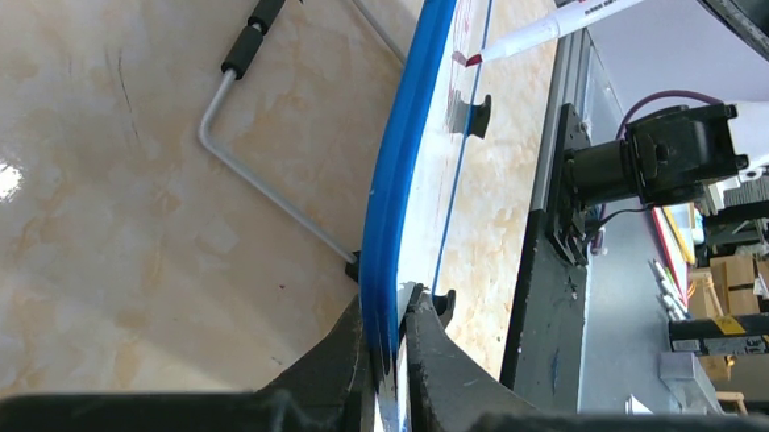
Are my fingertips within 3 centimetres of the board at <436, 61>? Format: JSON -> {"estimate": false}
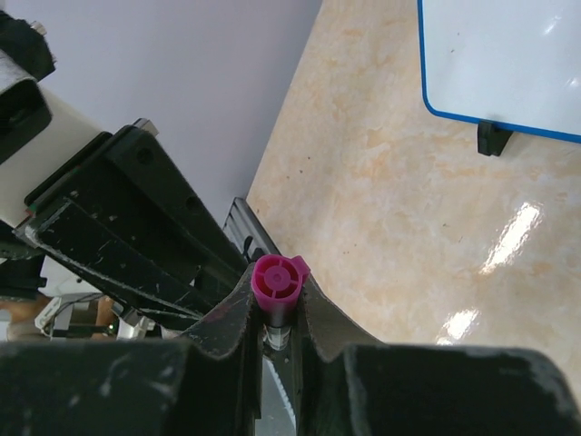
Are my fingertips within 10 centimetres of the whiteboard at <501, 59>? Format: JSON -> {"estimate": false}
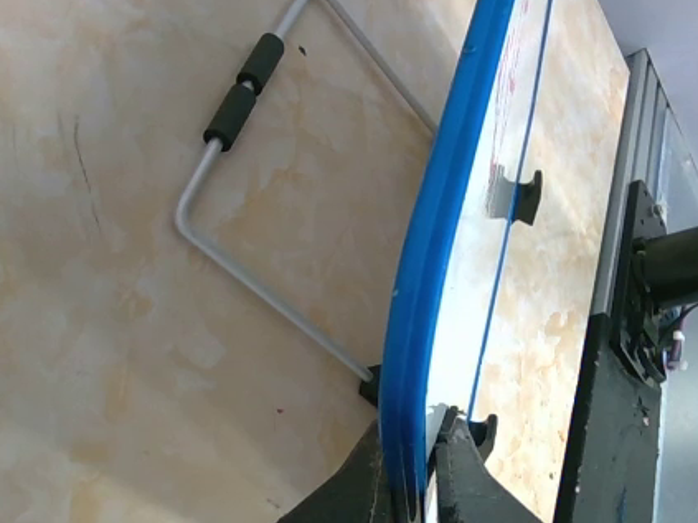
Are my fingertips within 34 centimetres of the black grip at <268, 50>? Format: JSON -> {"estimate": true}
